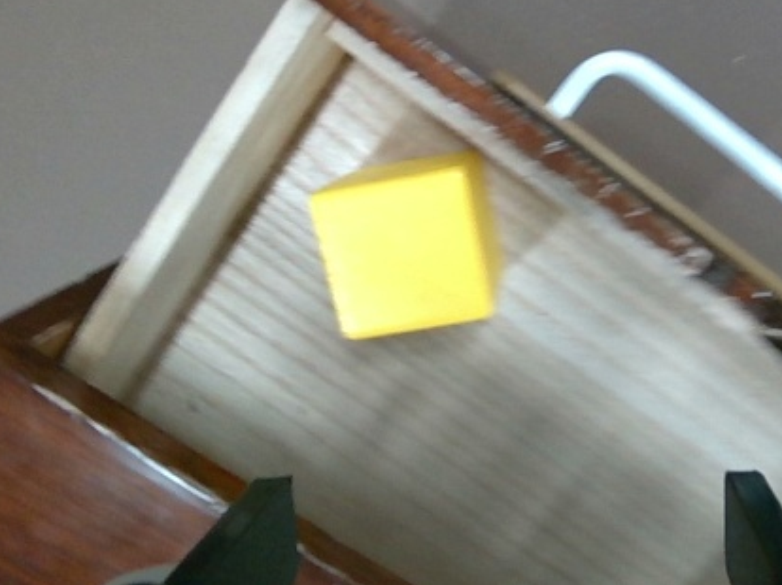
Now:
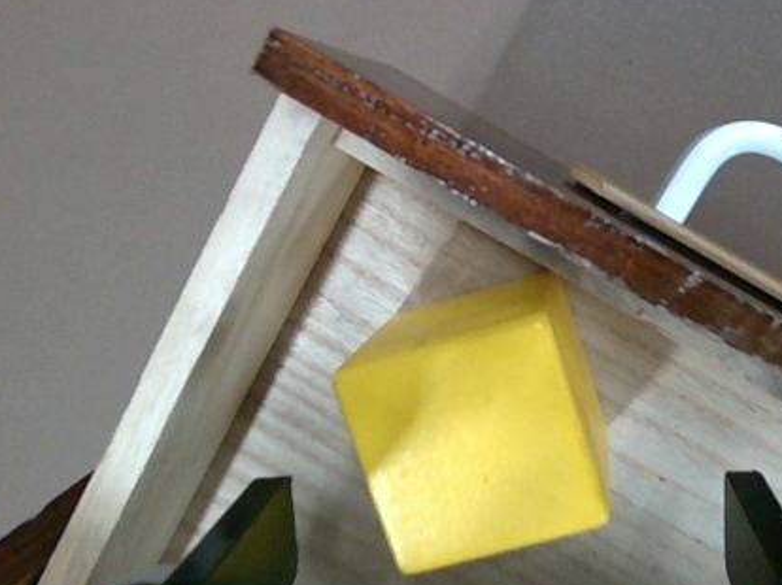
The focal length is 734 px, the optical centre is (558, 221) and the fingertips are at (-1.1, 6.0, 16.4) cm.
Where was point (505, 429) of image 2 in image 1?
[427, 245]
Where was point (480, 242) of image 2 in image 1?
[425, 121]
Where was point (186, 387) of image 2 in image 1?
[204, 195]
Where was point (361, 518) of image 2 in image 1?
[316, 323]
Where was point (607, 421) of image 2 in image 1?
[505, 265]
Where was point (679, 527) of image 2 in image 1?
[551, 350]
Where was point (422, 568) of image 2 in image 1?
[361, 336]
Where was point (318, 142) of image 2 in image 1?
[315, 29]
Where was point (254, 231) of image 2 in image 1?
[263, 86]
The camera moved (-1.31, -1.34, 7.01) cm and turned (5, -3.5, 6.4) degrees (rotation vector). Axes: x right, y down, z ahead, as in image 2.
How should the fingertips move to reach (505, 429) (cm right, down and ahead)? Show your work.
Same point in image 1: (427, 245)
Lens distortion: small
With the camera's turn undone = (427, 245) rotated by (-5, 3.5, -6.4) degrees = (479, 321)
Disparity in y = 321 - 429 = -108 px
Pixels from centre = 321 - 221 = 100 px
Depth = (focal length * move down - pixels from centre * move ahead) / disparity = (734 * (-1.34) - 100 * 7.01) / (-108) = (-983.56 - 701) / (-108) = -1684.56 / (-108) = 15.6 cm
Right of the camera = (x - centre x) * depth / focal length = (505 - 558) * 15.6 / 734 = -1.1 cm
Down from the camera = (y - centre y) * depth / focal length = (429 - 221) * 15.6 / 734 = 4.4 cm
From the fingertips = (right, down, depth) - fingertips = (-1.1, 4.4, 15.6) - (-1.1, 6.0, 16.4) = (0.0, -1.6, -0.8) cm
Between the fingers? maybe
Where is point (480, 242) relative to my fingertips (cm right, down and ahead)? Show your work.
Same point in image 1: (425, 121)
Lens distortion: small
With the camera's turn undone = (425, 121) rotated by (-5, 3.5, -6.4) degrees = (465, 199)
Disparity in y = 199 - 242 = -43 px
Pixels from centre = 199 - 221 = -22 px
Depth = (focal length * move down - pixels from centre * move ahead) / disparity = (734 * (-1.34) - (-22) * 7.01) / (-43) = (-983.56 - (-154.22)) / (-43) = -829.34 / (-43) = 19.3 cm
Right of the camera = (x - centre x) * depth / focal length = (480 - 558) * 19.3 / 734 = -2.1 cm
Down from the camera = (y - centre y) * depth / focal length = (242 - 221) * 19.3 / 734 = 0.6 cm
From the fingertips = (right, down, depth) - fingertips = (-2.1, 0.6, 19.3) - (-1.1, 6.0, 16.4) = (-1.0, -5.4, 2.9) cm
Between the fingers? no
